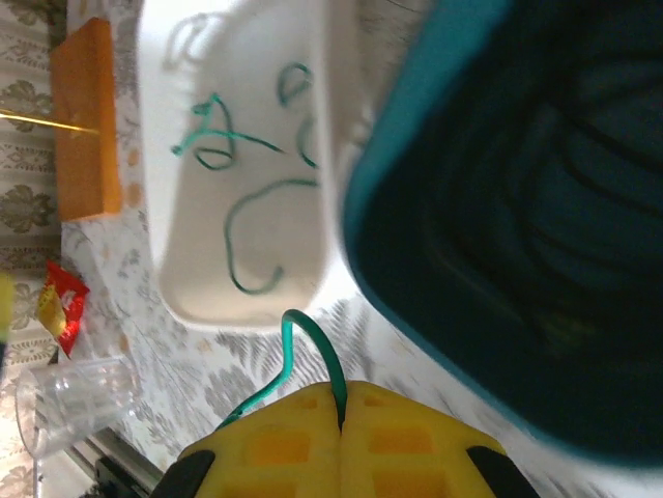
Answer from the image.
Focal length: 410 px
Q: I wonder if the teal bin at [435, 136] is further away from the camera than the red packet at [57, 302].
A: no
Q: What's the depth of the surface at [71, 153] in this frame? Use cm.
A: about 46.8 cm
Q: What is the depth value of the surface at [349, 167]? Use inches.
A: about 7.7 in
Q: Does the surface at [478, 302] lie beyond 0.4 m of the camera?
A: no
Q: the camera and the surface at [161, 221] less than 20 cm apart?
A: no
